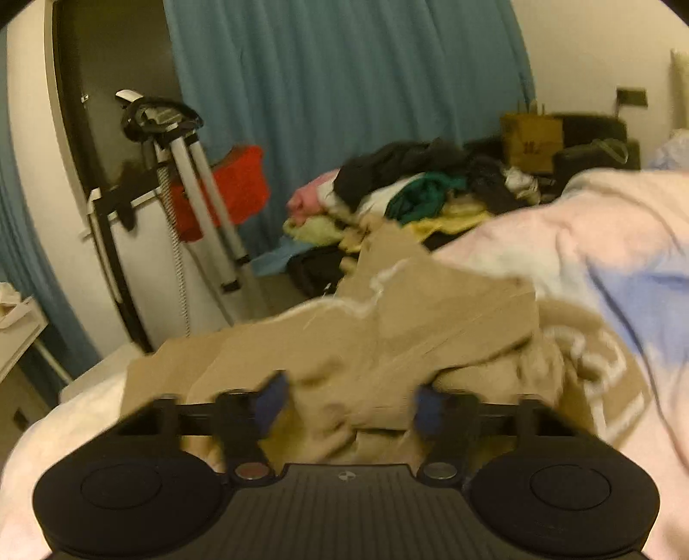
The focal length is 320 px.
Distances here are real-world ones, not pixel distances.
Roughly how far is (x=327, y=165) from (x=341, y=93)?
31.9cm

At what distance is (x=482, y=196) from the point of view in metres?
0.891

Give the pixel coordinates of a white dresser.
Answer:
[17, 318]

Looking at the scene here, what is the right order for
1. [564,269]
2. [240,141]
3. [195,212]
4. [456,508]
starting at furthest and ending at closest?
[240,141] → [195,212] → [564,269] → [456,508]

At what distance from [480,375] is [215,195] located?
86.2 centimetres

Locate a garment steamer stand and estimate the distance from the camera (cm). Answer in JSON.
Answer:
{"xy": [172, 129], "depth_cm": 56.6}

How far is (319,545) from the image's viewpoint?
0.042 metres

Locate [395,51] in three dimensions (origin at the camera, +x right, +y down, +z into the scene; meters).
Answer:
(0.201, -1.066, 1.064)

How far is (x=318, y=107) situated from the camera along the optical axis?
1105mm

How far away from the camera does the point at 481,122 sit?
132.6 centimetres

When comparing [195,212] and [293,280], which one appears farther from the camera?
[293,280]

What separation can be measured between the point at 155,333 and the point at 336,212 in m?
1.038

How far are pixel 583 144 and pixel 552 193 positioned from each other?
504 mm

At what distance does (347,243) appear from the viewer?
0.935 m

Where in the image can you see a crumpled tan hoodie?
[387,327]

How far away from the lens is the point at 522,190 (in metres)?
0.940

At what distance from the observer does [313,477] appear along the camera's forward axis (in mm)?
63

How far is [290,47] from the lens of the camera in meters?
0.975

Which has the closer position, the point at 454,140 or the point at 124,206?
the point at 124,206

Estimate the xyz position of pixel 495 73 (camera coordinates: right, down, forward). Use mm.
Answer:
(765, -1188, 1235)
